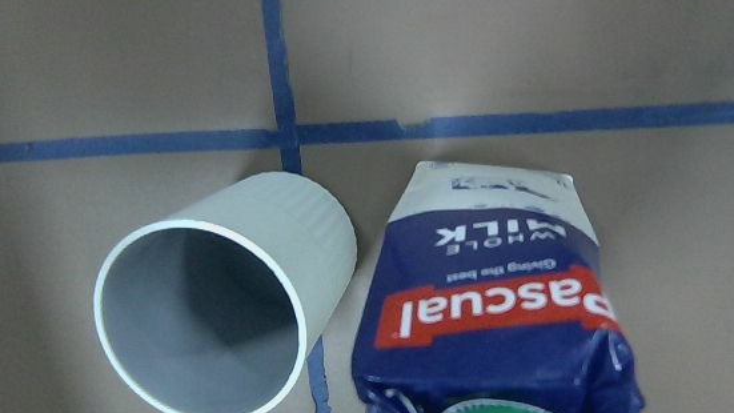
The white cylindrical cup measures 0.073 metres across.
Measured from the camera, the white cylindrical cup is 0.300 metres away.
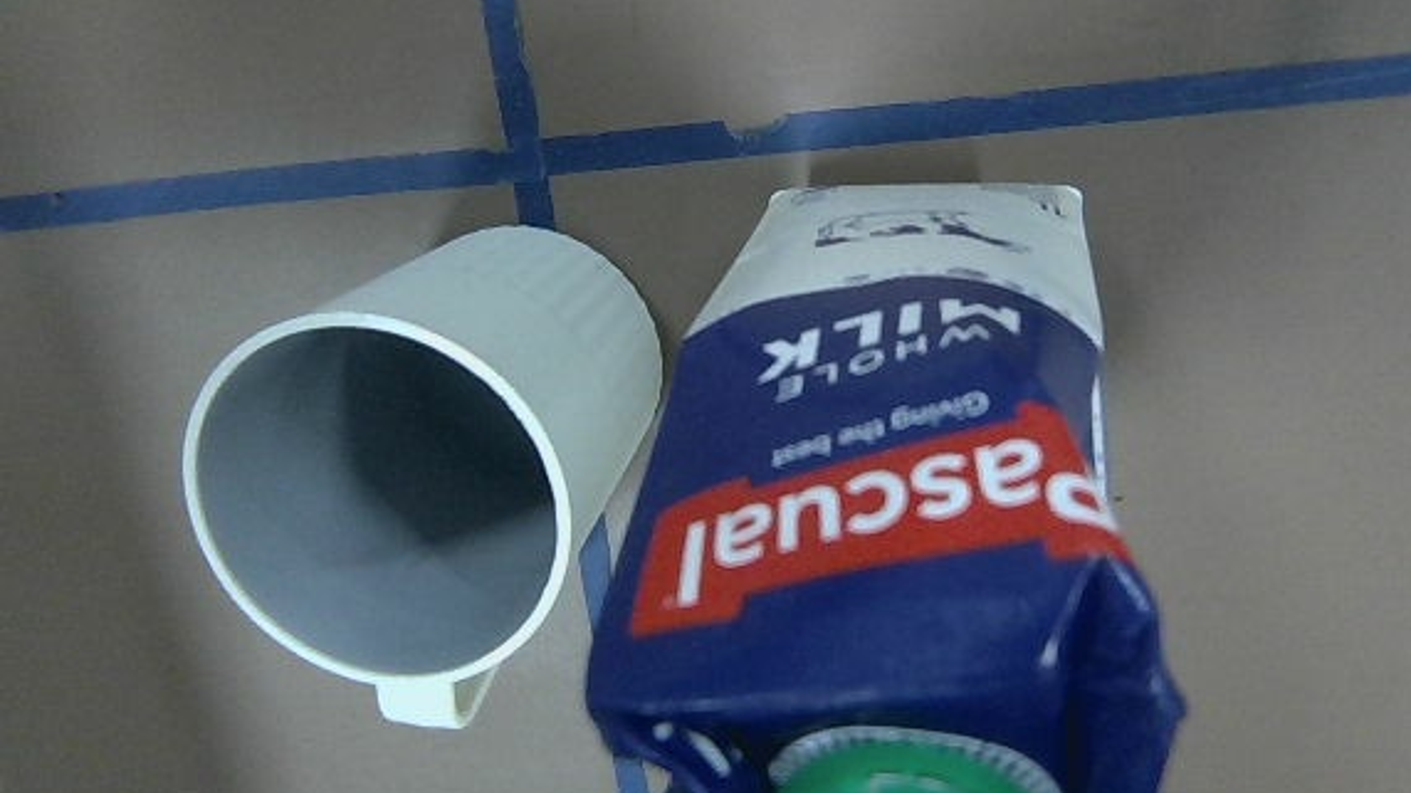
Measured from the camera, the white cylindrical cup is 0.303 metres away.
